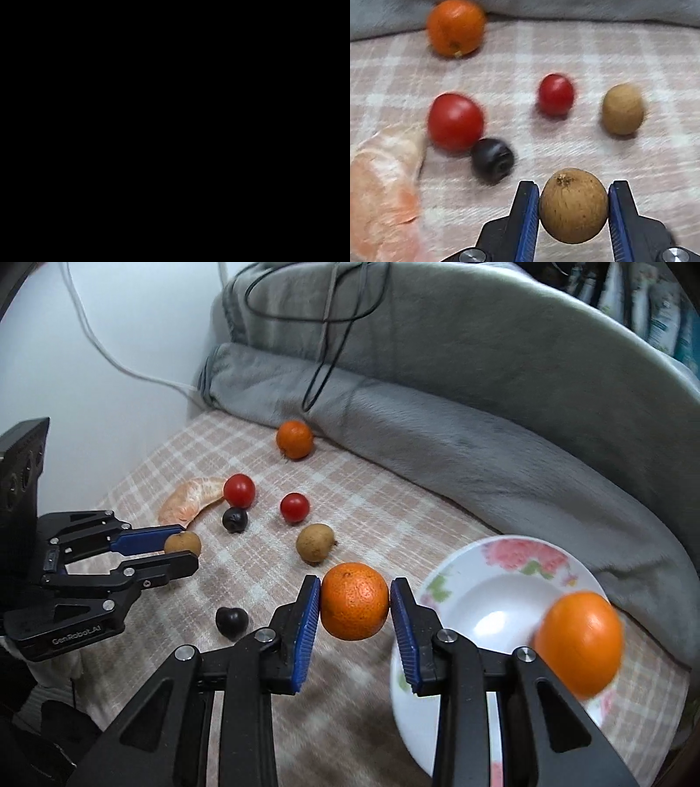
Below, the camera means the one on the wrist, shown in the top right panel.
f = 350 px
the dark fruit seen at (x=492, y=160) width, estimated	2 centimetres
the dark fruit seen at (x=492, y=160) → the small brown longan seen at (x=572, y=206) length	7 centimetres
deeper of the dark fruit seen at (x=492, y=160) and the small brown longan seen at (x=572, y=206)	the dark fruit
